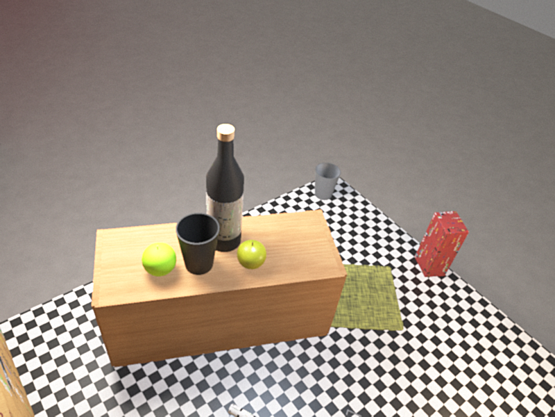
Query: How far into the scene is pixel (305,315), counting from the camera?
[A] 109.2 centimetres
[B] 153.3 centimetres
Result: A
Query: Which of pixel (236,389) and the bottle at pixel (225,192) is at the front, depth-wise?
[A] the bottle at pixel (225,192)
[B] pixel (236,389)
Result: A
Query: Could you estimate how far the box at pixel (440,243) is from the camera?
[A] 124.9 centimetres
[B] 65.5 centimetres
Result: A
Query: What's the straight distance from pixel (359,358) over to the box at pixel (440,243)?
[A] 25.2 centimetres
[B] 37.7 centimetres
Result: B
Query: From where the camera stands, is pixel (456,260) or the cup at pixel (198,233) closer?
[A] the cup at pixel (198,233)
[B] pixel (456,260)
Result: A
